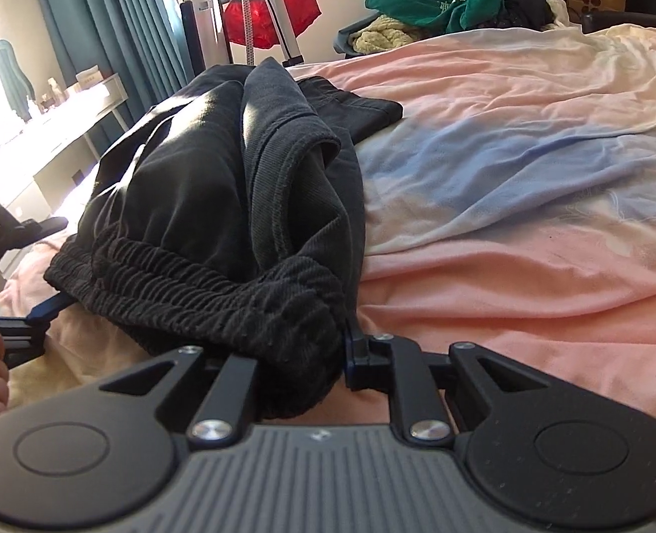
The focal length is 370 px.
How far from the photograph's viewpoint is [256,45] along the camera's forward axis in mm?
1247

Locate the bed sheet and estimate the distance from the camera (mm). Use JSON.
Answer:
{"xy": [541, 235], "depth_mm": 240}

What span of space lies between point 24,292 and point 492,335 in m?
0.471

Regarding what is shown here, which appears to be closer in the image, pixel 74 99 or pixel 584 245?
pixel 584 245

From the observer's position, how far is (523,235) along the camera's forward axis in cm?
24.6

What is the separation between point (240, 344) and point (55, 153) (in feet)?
5.080

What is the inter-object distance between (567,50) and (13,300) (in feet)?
3.048

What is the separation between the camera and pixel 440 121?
40.8cm

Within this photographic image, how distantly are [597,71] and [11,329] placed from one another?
835 mm

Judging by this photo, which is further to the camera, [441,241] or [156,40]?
[156,40]

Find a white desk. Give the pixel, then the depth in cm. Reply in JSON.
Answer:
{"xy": [65, 124], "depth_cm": 118.8}

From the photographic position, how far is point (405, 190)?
0.312m

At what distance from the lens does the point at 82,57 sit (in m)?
1.466

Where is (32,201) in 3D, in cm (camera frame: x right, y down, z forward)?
(-105.1, -20.3, 100.8)

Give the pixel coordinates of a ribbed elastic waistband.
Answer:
(176,295)

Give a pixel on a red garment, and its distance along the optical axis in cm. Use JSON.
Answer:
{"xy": [298, 6], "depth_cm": 116.3}

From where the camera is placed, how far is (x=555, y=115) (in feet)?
1.249

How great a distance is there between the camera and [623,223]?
0.712ft

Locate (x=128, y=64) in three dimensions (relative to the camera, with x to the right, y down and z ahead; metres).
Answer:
(-1.041, -1.025, 1.524)

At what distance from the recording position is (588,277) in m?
0.199

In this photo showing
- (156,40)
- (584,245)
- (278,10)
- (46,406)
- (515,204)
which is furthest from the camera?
(156,40)
